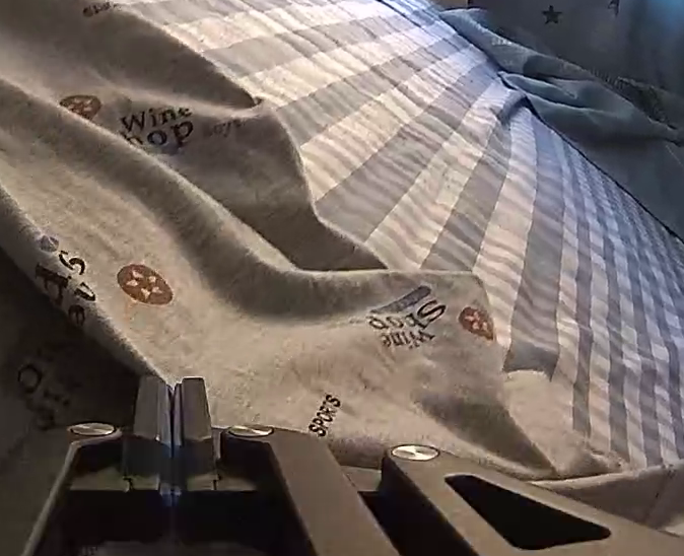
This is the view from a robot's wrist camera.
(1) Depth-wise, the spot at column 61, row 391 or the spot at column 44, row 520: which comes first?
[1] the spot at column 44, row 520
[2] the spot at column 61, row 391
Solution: 1
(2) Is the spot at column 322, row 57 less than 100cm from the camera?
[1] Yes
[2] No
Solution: 1
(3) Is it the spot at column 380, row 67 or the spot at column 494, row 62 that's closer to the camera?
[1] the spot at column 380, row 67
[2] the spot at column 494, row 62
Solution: 1
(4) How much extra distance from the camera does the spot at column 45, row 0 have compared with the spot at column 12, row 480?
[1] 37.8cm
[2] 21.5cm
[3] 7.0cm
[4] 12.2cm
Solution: 2
